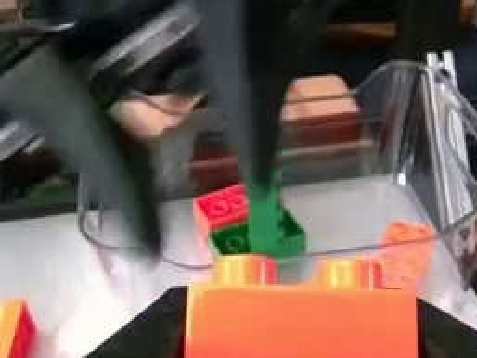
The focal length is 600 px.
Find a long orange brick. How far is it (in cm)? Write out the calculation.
Location: (301, 353)
Edge pixels: (186, 338), (416, 348)
Size in pixels = √((416 − 186)² + (348 − 338)²) = 230 px
Physical size ≈ 3.2 cm
Depth = focal length × physical size / size in pixels = 600 × 3.2 / 230 = 8.3 cm
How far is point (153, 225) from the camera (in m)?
0.174
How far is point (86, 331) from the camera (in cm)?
41.3
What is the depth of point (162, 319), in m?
0.090
